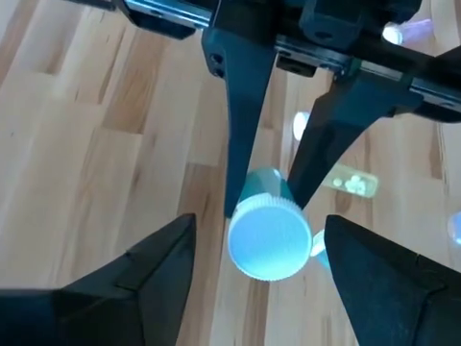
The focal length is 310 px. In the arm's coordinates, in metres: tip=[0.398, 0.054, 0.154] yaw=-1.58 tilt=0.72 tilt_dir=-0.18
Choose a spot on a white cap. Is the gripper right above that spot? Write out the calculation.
White cap: at (267, 238)
Where the gripper would land: (267, 229)
Gap right in the picture ≈ -0.003 m
Gap up in the picture ≈ -0.005 m
Picture right, in the arm's axes = (cos(yaw), sin(yaw)) = (cos(-1.58), sin(-1.58)) = (-0.009, -1.000)
Picture up, in the arm's axes = (-sin(yaw), cos(yaw)) = (1.000, -0.009)
Move = gap right × picture right + gap up × picture up = -0.003 × (-0.009, -1.000) + (-0.005) × (1.000, -0.009) = (-0.005, 0.003) m
Goal = tip + move = (0.398, 0.054) + (-0.005, 0.003) = (0.393, 0.057) m
Distance to move = √((-0.005)² + 0.003²) = 0.006 m
Lined up (within 0.02 m)? 0.006 < 0.02, so yes
